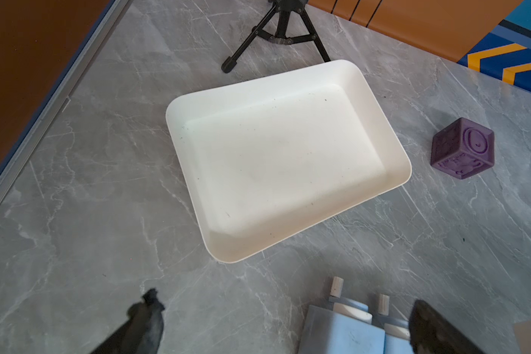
Question: How far does the hand have to reach forward to get level with the white tray at <290, 149>?
Answer: 10 inches

Question: Could you work out how far sideways the hand has to go to line up with the dark purple block?
Answer: 9 inches to the right

Question: what depth is the dark purple block at
Answer: 14 inches

